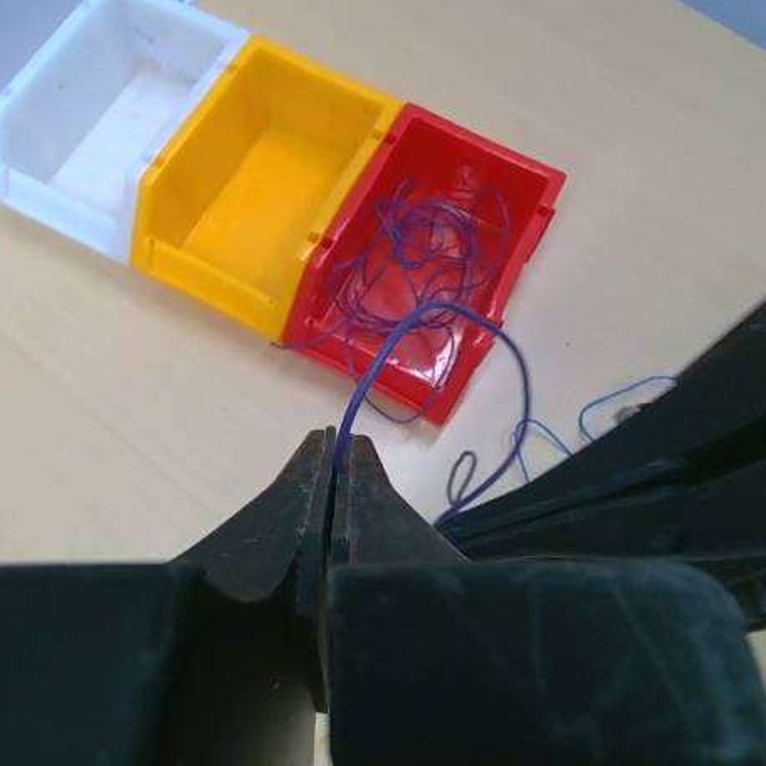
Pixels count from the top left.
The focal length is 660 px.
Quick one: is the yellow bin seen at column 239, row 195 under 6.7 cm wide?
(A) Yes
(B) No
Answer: (B)
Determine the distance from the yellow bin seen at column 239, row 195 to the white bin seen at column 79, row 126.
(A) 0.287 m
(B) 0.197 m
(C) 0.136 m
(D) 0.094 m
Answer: (C)
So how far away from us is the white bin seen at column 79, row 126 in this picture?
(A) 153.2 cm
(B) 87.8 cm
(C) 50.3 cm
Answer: (C)
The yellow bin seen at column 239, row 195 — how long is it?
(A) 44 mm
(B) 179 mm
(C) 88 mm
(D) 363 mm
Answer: (B)
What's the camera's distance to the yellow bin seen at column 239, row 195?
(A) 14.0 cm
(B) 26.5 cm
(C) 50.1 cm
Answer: (C)
